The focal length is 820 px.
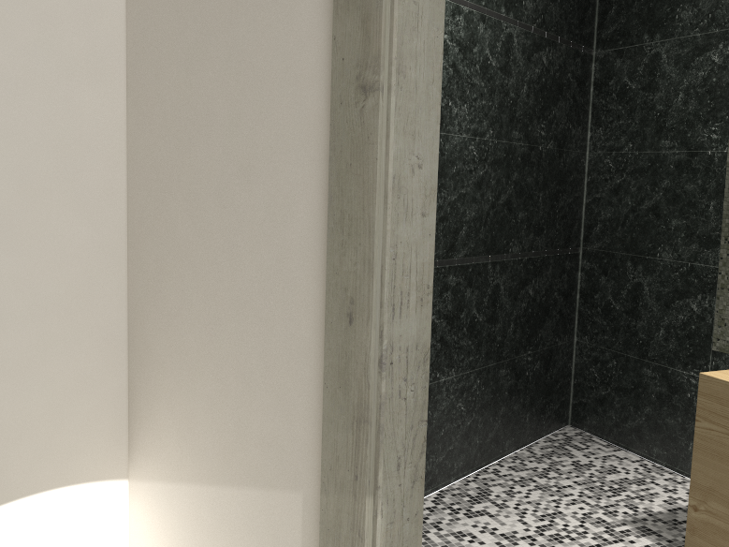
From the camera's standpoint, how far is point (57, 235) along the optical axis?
221cm

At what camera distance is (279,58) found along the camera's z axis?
1.78 metres

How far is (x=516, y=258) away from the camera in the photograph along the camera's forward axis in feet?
13.5

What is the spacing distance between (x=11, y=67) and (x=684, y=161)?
121 inches

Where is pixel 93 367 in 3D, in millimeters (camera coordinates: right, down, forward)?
(-740, 259, 2328)

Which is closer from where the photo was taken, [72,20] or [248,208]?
[248,208]

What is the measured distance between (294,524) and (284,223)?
662mm

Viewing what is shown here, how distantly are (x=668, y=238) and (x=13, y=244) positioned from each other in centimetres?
310

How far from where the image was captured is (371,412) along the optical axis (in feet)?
5.20

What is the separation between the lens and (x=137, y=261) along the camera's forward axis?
233 centimetres

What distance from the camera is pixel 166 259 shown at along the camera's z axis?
2.21 metres

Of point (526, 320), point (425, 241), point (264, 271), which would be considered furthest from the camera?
point (526, 320)

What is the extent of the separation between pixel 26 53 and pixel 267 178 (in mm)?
743

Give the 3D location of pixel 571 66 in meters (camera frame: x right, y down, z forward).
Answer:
(1.13, -1.12, 4.38)

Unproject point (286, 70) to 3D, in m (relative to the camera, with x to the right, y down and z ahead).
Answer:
(-0.16, -0.43, 1.76)

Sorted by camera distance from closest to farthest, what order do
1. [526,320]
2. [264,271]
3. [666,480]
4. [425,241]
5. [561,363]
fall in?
[425,241], [264,271], [666,480], [526,320], [561,363]

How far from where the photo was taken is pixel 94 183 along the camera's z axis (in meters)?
2.28

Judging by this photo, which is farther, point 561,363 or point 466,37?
point 561,363

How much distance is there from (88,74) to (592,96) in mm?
3150

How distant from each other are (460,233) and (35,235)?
6.51ft

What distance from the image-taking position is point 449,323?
3694 mm

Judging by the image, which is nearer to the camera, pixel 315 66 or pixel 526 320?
pixel 315 66

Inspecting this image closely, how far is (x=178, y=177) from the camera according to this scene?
2.13m
